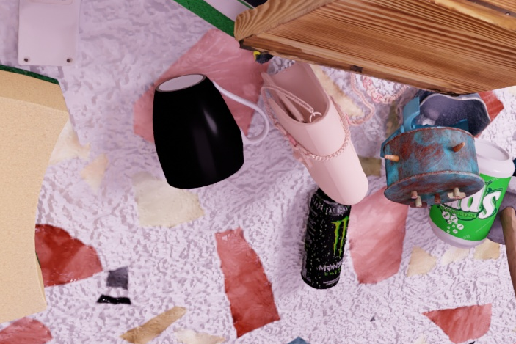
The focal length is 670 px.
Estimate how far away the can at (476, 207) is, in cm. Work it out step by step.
Endpoints: (505, 151), (444, 241)
Physical span: about 15.3 cm
Span in the image = sqrt((505 - 444)^2 + (241 - 151)^2) = 109 px
Distance = focal length * physical span / span in the image = 670 * 15.3 / 109 = 94.0 cm
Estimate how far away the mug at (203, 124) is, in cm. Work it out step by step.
Endpoints: (152, 128), (269, 128)
Physical span: about 12.1 cm
Span in the image = 269 - 152 = 117 px
Distance = focal length * physical span / span in the image = 670 * 12.1 / 117 = 69.3 cm
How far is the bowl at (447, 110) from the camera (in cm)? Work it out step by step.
Endpoints: (404, 107), (490, 119)
Physical span: about 11.0 cm
Span in the image = sqrt((490 - 404)^2 + (119 - 107)^2) = 87 px
Distance = focal length * physical span / span in the image = 670 * 11.0 / 87 = 84.7 cm
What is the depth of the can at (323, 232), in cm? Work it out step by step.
Endpoints: (326, 194), (312, 287)
Physical span: about 12.2 cm
Span in the image = sqrt((326 - 312)^2 + (287 - 194)^2) = 94 px
Distance = focal length * physical span / span in the image = 670 * 12.2 / 94 = 87.0 cm
